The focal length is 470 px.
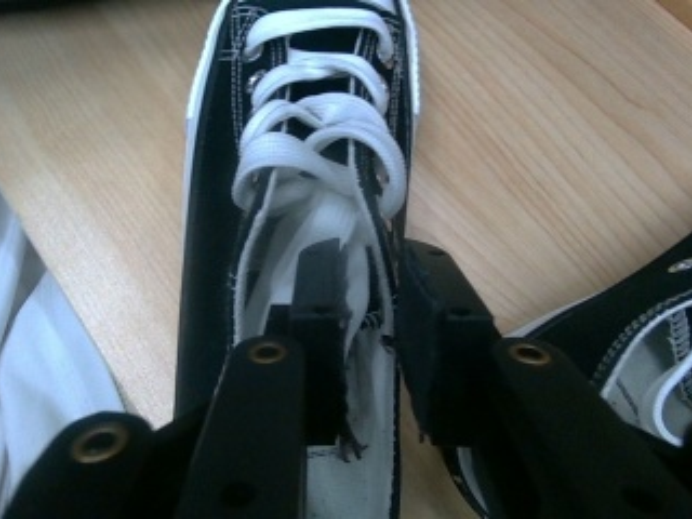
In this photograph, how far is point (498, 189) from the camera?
206mm

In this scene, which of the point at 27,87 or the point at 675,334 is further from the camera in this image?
the point at 27,87

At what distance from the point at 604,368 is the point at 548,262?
0.237 feet

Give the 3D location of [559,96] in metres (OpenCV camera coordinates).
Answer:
(0.100, -0.077, 0.224)

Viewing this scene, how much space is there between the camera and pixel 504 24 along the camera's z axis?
23.5 cm

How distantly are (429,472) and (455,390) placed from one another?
0.102 metres

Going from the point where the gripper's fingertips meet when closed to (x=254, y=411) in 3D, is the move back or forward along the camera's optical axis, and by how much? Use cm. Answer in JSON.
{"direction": "back", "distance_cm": 5.3}

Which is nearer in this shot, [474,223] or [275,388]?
[275,388]

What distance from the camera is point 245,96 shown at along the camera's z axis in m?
0.159

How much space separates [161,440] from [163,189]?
0.488 feet

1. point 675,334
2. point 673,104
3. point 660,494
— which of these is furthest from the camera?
point 673,104

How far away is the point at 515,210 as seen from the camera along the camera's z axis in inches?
7.99

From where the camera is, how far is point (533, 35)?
235 mm

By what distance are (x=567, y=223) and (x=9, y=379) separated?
257 mm

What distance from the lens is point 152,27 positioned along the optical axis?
0.216 m

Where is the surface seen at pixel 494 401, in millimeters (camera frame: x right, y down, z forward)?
(22, 21, 70)

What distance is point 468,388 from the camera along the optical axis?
3.12 inches

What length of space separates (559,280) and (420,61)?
0.118 meters

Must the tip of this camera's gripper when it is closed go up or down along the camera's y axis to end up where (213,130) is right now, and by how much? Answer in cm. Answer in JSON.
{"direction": "up", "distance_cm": 5.0}

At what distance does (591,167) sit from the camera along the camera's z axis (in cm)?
21.3

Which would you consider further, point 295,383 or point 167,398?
point 167,398

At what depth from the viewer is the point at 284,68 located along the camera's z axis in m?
0.142

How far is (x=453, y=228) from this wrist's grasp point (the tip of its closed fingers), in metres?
0.096

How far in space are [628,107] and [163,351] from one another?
233mm

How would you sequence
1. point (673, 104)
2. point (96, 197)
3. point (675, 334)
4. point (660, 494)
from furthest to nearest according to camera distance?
point (673, 104) > point (96, 197) > point (675, 334) > point (660, 494)

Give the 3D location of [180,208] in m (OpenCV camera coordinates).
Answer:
(-0.068, -0.021, 0.188)

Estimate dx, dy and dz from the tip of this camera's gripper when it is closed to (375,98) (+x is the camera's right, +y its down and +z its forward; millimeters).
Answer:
(5, -54, 25)
